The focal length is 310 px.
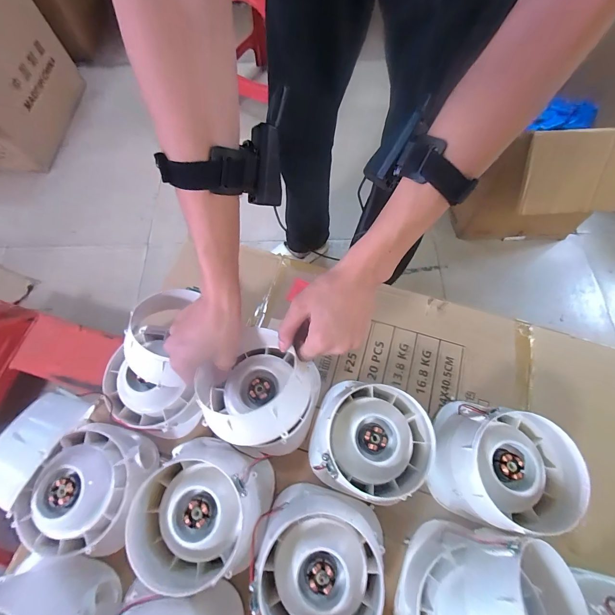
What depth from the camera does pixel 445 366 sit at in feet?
1.49

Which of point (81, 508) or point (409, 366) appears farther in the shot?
point (409, 366)

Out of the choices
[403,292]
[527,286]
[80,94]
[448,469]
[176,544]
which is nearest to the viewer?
[176,544]

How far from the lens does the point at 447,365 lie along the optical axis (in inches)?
17.90

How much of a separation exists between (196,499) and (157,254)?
0.92m

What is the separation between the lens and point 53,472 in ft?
1.17

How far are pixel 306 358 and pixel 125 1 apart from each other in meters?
0.30

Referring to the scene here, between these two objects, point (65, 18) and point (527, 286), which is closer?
point (527, 286)

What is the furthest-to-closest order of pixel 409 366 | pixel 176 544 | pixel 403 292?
pixel 403 292, pixel 409 366, pixel 176 544

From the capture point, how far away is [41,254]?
1.12m

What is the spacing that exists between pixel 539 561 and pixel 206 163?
0.54m

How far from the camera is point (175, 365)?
34.3 centimetres

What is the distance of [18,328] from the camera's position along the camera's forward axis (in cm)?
82.1

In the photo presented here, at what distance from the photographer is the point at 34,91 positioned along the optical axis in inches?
44.28

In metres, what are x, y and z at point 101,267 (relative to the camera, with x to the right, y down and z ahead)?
(-0.748, -0.145, 1.146)

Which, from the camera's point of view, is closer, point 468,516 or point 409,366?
point 468,516

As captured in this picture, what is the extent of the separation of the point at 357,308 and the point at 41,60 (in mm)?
1557

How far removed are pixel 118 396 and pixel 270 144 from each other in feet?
1.16

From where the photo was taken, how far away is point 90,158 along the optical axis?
1.33m

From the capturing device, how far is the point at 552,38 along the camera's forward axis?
0.676 feet

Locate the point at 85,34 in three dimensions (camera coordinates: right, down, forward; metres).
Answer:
(-0.945, -1.164, 1.347)

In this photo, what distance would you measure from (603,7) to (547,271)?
1.05 metres

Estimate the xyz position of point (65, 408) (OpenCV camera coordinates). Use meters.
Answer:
(-0.289, 0.121, 0.376)
